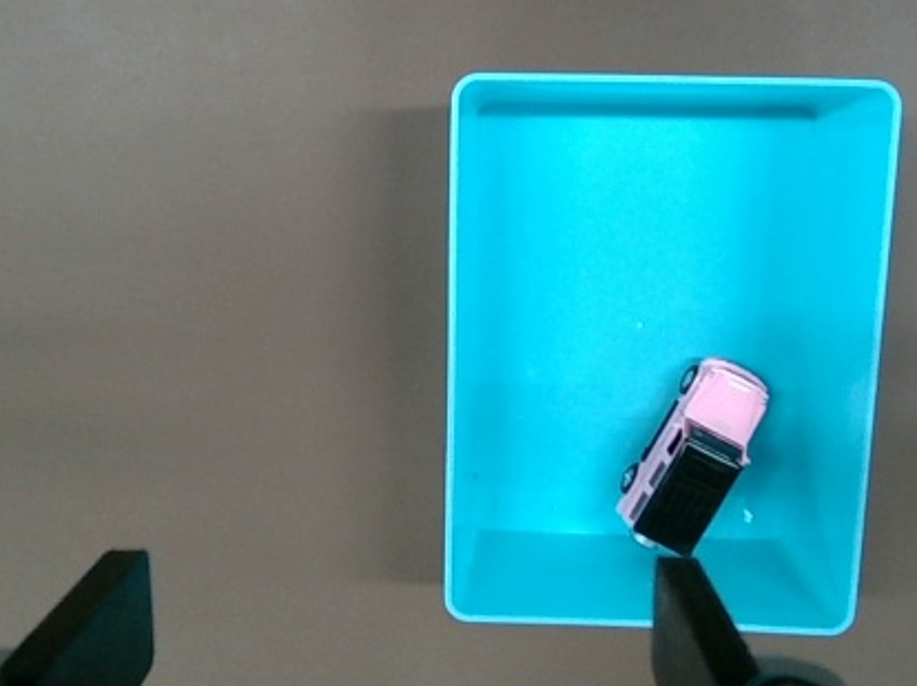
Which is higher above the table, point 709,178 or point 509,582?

Point 509,582.

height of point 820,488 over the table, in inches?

1.9 inches.

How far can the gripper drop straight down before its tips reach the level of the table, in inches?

16.4 inches.

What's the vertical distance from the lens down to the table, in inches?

22.4 inches.

